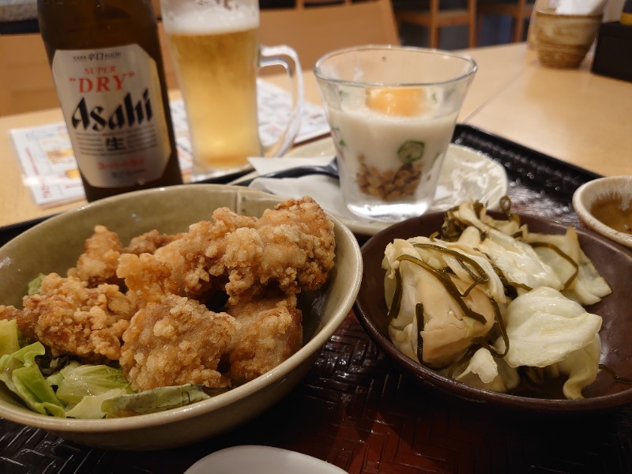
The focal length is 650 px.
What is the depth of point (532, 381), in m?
0.294
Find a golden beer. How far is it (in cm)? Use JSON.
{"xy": [219, 95], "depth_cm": 44.9}
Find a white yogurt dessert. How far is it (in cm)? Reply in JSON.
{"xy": [389, 148], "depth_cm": 38.4}
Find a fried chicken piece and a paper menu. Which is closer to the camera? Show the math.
Fried chicken piece: pixel (261, 250), depth ≈ 29.1 cm
Paper menu: pixel (61, 161), depth ≈ 50.6 cm
Compare the depths: 29.1 < 50.6
Closer: fried chicken piece
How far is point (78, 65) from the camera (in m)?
0.365
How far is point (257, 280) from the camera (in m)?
0.296
